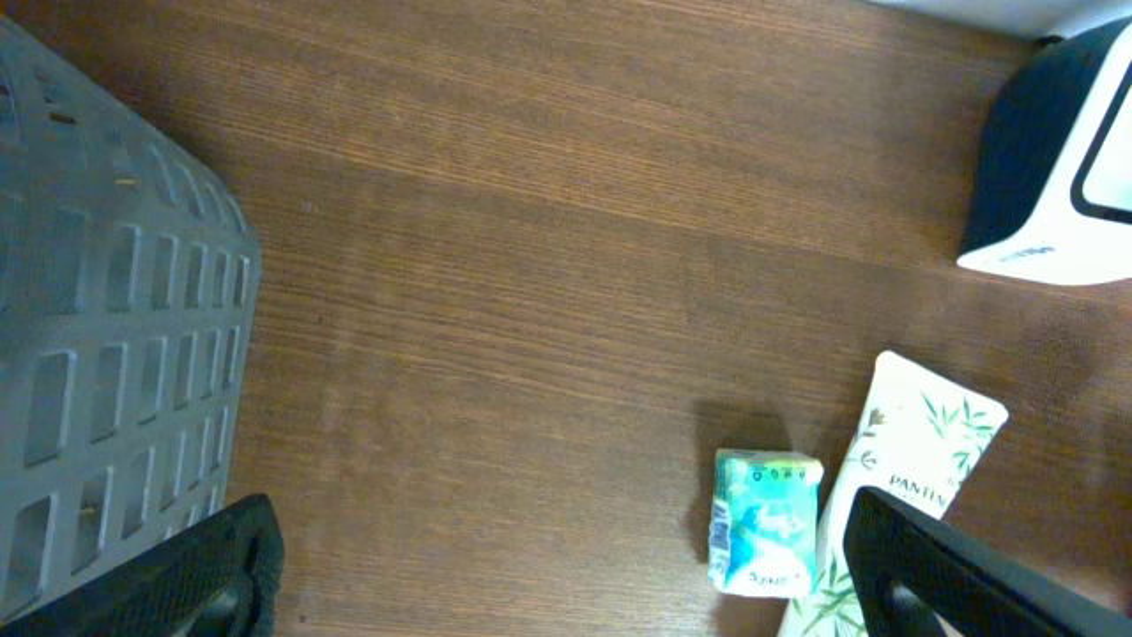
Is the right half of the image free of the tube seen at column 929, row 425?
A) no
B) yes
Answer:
A
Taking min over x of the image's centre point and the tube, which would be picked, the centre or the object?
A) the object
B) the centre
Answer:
B
